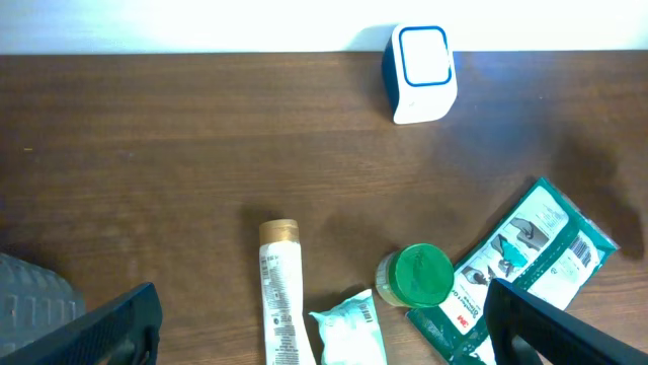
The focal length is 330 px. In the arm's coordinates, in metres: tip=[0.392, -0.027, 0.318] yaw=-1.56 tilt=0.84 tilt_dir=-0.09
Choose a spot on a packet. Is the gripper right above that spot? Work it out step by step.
Packet: pixel (349, 329)
Where the gripper would land: (293, 311)
Gap right in the image ≈ 0.063 m
Gap up in the image ≈ -0.018 m
Image right, in the arm's axes = (cos(yaw), sin(yaw)) = (cos(-1.56), sin(-1.56)) = (0.011, -1.000)
Image up, in the arm's axes = (-sin(yaw), cos(yaw)) = (1.000, 0.011)
Move = gap right * image right + gap up * image up = 0.063 * (0.011, -1.000) + (-0.018) * (1.000, 0.011) = (-0.017, -0.063) m
Target = tip + move = (0.392, -0.027) + (-0.017, -0.063) = (0.375, -0.090) m
Distance to move = sqrt((-0.017)^2 + (-0.063)^2) = 0.065 m
Lined up (within 0.02 m)? 0.065 >= 0.02, so no
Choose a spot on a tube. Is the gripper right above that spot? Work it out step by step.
Tube: pixel (289, 350)
Where the gripper would land: (293, 311)
Gap right in the image ≈ -0.003 m
Gap up in the image ≈ -0.039 m
Image right, in the arm's axes = (cos(yaw), sin(yaw)) = (cos(-1.56), sin(-1.56)) = (0.011, -1.000)
Image up, in the arm's axes = (-sin(yaw), cos(yaw)) = (1.000, 0.011)
Move = gap right * image right + gap up * image up = -0.003 * (0.011, -1.000) + (-0.039) * (1.000, 0.011) = (-0.039, 0.003) m
Target = tip + move = (0.392, -0.027) + (-0.039, 0.003) = (0.353, -0.024) m
Distance to move = sqrt((-0.039)^2 + 0.003^2) = 0.039 m
Lined up (within 0.02 m)? 0.039 >= 0.02, so no
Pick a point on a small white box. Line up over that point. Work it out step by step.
Small white box: pixel (419, 76)
Where the gripper would land: (293, 311)
Gap right in the image ≈ 0.161 m
Gap up in the image ≈ 0.309 m
Image right, in the arm's axes = (cos(yaw), sin(yaw)) = (cos(-1.56), sin(-1.56)) = (0.011, -1.000)
Image up, in the arm's axes = (-sin(yaw), cos(yaw)) = (1.000, 0.011)
Move = gap right * image right + gap up * image up = 0.161 * (0.011, -1.000) + 0.309 * (1.000, 0.011) = (0.311, -0.158) m
Target = tip + move = (0.392, -0.027) + (0.311, -0.158) = (0.703, -0.185) m
Distance to move = sqrt(0.311^2 + (-0.158)^2) = 0.349 m
Already lined up (within 0.02 m)? 0.349 >= 0.02, so no
